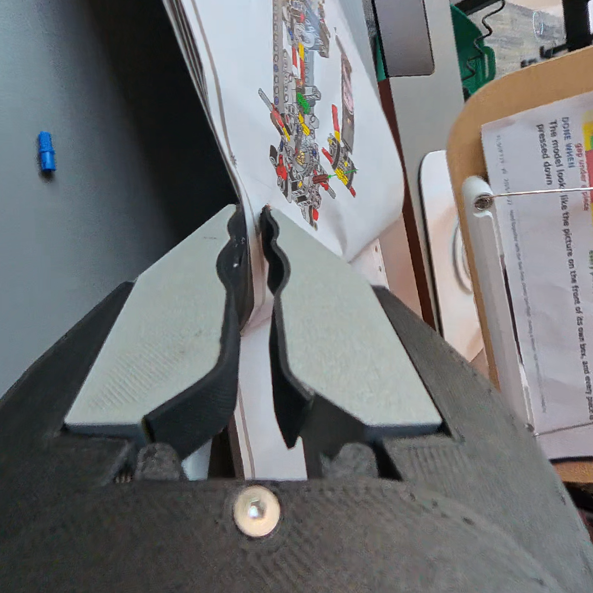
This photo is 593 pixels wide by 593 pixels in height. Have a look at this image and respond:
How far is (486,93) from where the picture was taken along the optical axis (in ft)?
0.845

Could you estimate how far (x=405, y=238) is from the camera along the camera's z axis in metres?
0.350

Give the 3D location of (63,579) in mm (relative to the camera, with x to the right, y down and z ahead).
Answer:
(-27, 32, 46)

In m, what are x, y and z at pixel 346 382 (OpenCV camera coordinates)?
(0.009, 0.015, 0.076)

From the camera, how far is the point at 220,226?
11.5cm

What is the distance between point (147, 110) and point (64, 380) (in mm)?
151

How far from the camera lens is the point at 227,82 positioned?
13.1 cm

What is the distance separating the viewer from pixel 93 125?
153 mm

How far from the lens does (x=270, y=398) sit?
238mm

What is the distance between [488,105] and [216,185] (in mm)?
195

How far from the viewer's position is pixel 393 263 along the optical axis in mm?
338

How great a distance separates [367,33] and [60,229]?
0.292 m

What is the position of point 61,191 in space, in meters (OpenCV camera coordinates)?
(-0.100, -0.045, 0.148)

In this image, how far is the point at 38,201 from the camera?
0.466 feet

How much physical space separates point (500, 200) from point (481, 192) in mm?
19

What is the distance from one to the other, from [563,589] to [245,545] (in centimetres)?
3.9

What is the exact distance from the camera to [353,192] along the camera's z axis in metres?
0.232
